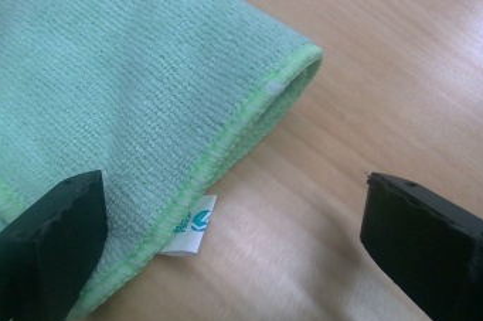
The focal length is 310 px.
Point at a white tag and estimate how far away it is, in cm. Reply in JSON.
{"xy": [184, 245], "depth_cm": 9.6}
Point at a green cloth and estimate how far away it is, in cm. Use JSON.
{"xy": [136, 88], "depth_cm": 9.6}
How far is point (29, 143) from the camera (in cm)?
10.0
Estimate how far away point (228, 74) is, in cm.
8.9
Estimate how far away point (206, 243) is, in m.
0.104
